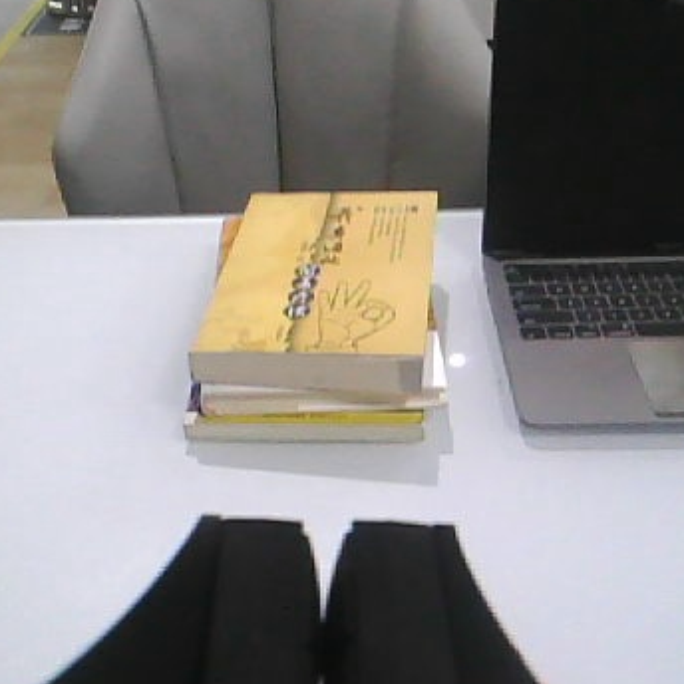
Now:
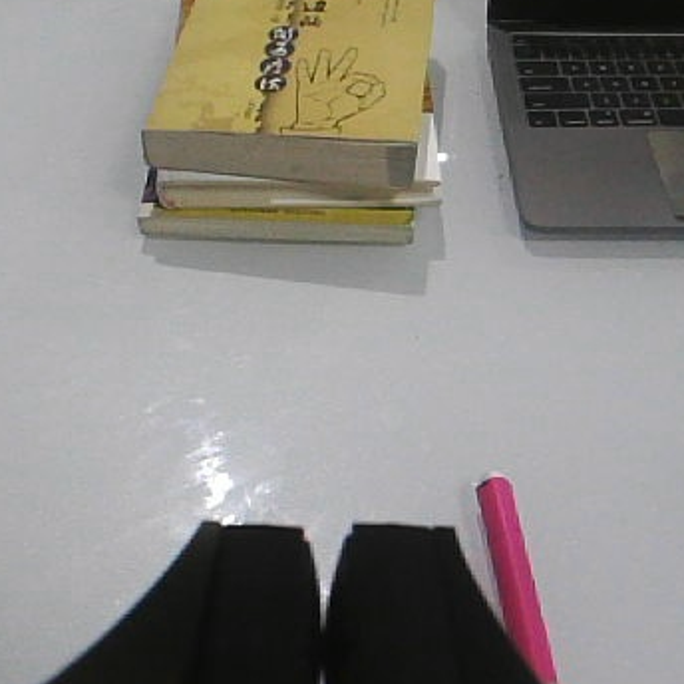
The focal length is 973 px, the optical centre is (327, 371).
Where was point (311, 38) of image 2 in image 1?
[330, 273]
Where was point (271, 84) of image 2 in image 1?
[297, 311]
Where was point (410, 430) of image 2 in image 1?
hidden
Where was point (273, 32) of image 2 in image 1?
[298, 269]
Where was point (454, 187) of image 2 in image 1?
[458, 392]
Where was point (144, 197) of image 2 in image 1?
[188, 407]
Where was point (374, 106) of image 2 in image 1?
[386, 327]
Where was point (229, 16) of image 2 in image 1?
[261, 256]
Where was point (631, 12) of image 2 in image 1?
[606, 242]
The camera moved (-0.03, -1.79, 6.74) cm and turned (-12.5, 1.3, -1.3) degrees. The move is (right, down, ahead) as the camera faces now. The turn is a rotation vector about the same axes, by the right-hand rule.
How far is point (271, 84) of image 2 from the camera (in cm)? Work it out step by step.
Same point in image 1: (297, 311)
Lens distortion: small
With the camera's turn undone = (297, 311) rotated by (12.5, -1.3, 1.3) degrees = (277, 90)
Disparity in x = 277 - 271 = 6 px, too small to triangulate
Depth by eye ≈ 53.3 cm
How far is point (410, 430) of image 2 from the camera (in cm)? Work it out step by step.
Same point in image 1: hidden, so can't triangulate
Depth by eye ≈ 46.4 cm
